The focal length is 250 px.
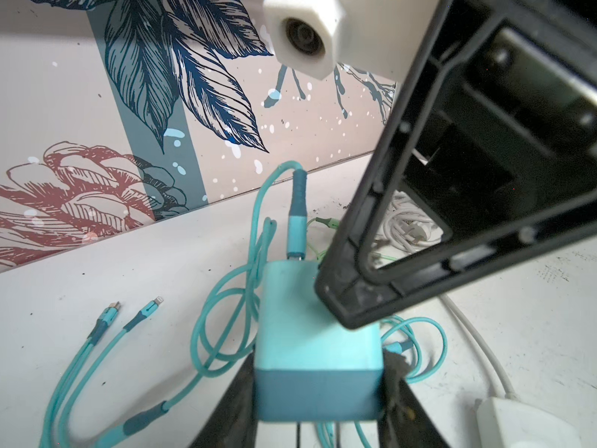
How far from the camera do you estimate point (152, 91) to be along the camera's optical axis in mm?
370

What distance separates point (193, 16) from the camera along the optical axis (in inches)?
14.24

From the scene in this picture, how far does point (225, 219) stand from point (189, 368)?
21.9 centimetres

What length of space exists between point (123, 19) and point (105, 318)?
0.330m

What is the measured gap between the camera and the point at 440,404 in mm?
197

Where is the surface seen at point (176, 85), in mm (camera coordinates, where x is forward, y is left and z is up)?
(384, 179, 193)

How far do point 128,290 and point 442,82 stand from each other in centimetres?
33.5

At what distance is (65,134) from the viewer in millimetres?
334

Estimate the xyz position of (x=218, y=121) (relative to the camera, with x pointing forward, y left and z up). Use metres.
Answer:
(0.440, 0.136, 0.165)

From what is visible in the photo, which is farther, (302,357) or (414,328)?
(414,328)

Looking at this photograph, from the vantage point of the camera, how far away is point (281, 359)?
0.077m

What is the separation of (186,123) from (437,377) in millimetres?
451

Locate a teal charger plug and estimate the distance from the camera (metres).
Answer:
(316, 349), 0.077 metres

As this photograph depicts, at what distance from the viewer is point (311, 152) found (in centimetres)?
59.3

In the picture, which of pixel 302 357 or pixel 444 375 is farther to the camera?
pixel 444 375

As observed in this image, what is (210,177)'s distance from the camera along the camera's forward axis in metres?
0.467

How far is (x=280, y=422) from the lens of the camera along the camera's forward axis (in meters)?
0.076

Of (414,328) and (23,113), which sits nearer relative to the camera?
(414,328)
